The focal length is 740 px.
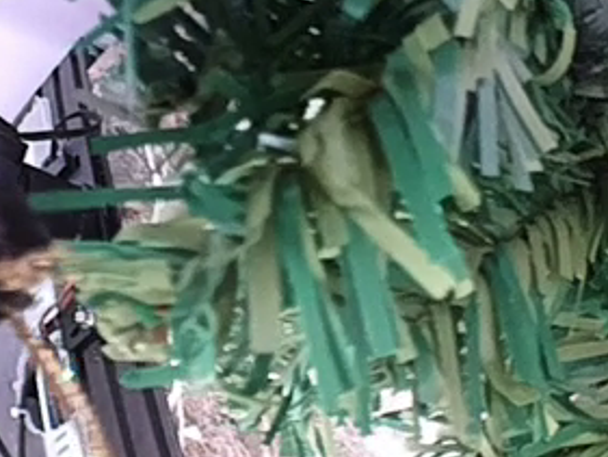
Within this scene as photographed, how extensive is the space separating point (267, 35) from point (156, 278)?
25 mm

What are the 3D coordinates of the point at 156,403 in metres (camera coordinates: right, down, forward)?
(-0.089, 0.109, 0.444)

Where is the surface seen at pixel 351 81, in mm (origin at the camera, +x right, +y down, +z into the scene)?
(5, -14, 71)

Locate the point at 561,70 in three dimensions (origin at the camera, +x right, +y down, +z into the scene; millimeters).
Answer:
(32, -19, 85)

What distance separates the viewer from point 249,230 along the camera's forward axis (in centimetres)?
6.8

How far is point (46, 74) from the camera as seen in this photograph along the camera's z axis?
707mm

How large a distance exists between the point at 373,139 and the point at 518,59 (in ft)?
0.08

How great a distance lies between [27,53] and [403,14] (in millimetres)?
687

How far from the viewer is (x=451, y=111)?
0.07m

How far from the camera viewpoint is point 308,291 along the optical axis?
0.219 feet

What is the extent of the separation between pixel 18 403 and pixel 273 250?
540 mm

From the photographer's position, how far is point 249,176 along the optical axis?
0.229ft

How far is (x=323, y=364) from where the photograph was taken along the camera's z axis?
2.63 inches

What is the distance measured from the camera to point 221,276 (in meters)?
0.07

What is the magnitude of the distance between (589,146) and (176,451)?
0.37 meters

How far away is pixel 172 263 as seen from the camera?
0.07 meters

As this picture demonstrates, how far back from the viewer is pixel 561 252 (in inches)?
4.17

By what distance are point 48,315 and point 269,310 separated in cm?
50.9
